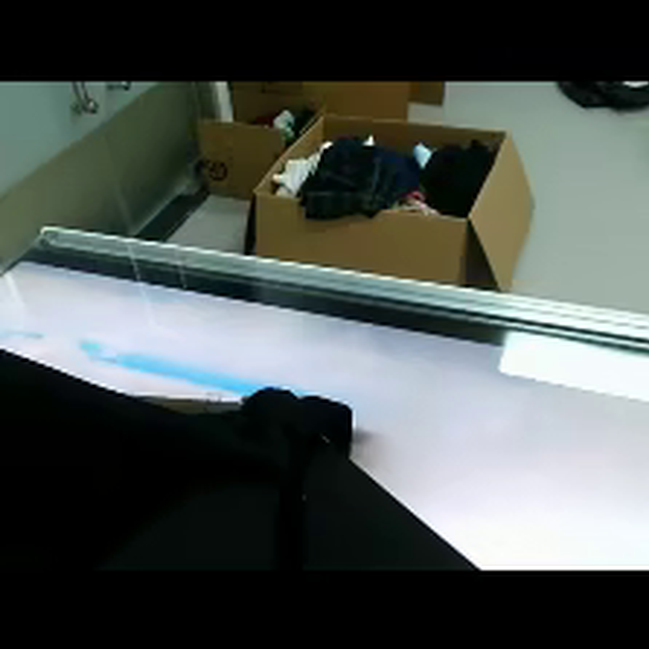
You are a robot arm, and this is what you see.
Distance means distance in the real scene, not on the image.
- dist the point at 379,312 to the point at 426,353: 0.12 metres.
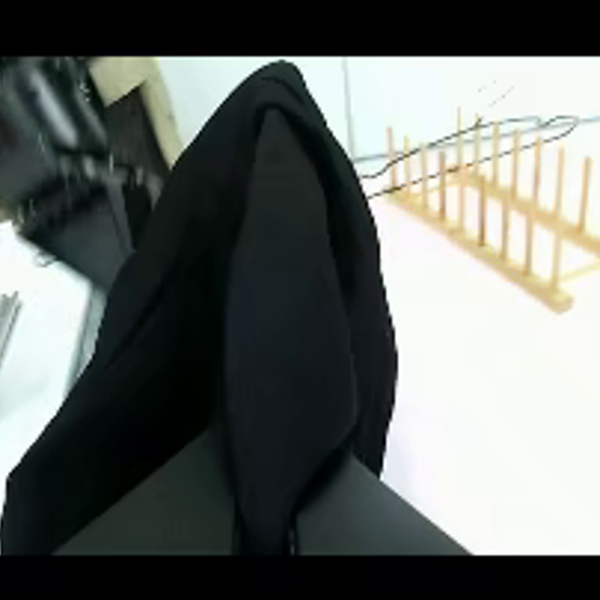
- dist the point at 417,182 to the point at 414,126: 0.19 metres.
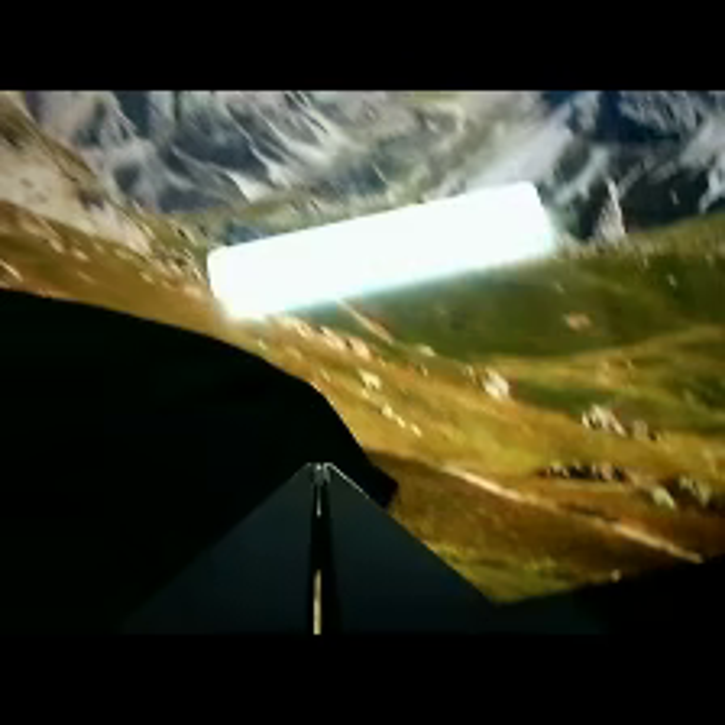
- dist the point at 163,150 to the point at 360,111: 0.12 metres.
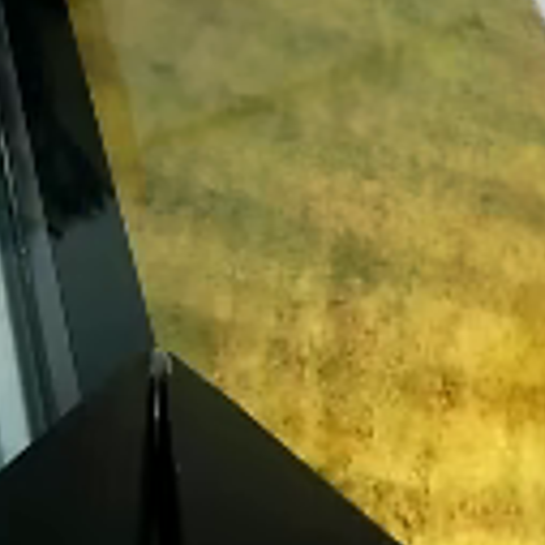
- dist the point at 45,319 to the point at 10,431: 0.06 metres.
